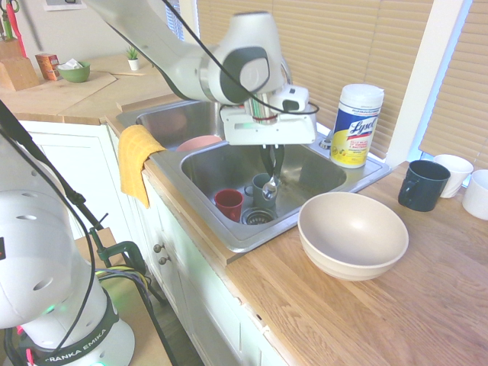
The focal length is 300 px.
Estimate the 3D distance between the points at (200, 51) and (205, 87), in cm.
6.1
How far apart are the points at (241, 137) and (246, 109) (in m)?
0.077
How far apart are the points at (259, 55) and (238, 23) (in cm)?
6.7
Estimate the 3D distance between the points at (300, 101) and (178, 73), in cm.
22.4
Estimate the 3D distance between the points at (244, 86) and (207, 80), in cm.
6.0
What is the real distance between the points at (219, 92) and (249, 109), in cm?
12.0
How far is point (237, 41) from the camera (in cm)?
47.4
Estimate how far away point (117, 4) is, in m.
0.329
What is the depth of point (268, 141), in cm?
64.7
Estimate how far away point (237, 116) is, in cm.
63.0
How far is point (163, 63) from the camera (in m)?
0.500
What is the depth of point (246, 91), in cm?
48.0
